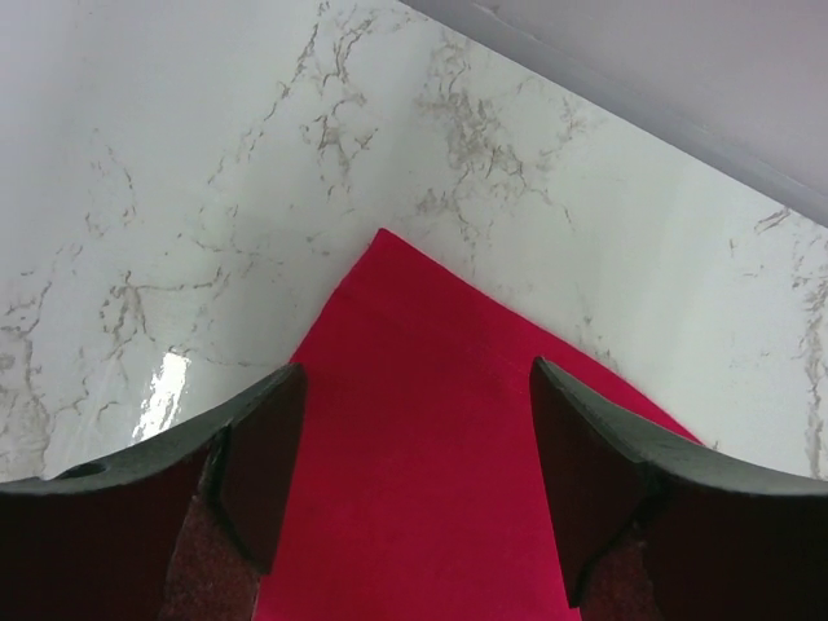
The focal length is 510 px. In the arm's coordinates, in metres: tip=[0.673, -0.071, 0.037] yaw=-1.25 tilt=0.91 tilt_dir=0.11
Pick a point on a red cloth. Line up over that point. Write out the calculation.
Red cloth: pixel (418, 516)
Where the gripper would land: (405, 371)
Offset right in the picture ≈ 0.004 m
Offset up in the picture ≈ -0.047 m
Picture right, in the arm's axes = (cos(yaw), sin(yaw)) = (cos(-1.25), sin(-1.25)) = (0.315, -0.949)
Picture up, in the arm's axes = (-sin(yaw), cos(yaw)) = (0.949, 0.315)
Move = offset right × picture right + offset up × picture up = 0.004 × (0.315, -0.949) + (-0.047) × (0.949, 0.315) = (-0.043, -0.019) m
New position = tip + move = (0.673, -0.071) + (-0.043, -0.019) = (0.630, -0.090) m
Length of the move = √((-0.043)² + (-0.019)²) = 0.047 m
Lined up already (within 0.02 m)? 0.047 ≥ 0.02, so no
